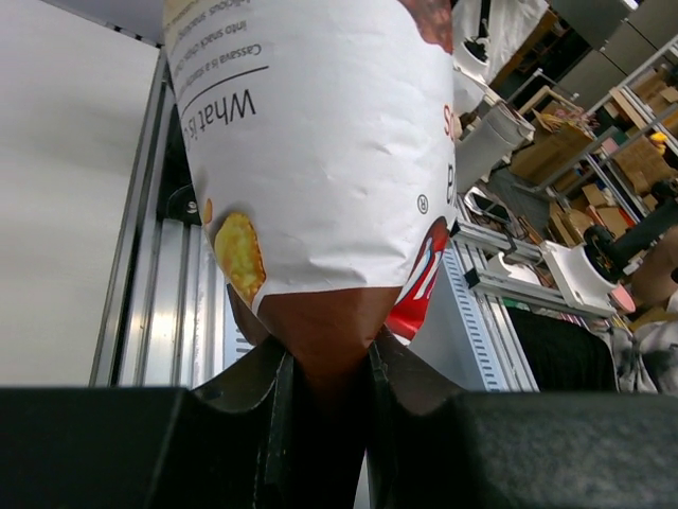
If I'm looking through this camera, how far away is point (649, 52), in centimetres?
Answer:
~384.5 cm
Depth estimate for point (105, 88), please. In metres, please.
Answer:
~0.526 m
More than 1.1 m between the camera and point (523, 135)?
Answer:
no
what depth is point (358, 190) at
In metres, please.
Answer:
~0.102 m
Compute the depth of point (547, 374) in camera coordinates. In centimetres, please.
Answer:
~75.8 cm
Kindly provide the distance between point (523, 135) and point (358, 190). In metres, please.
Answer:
~0.782 m
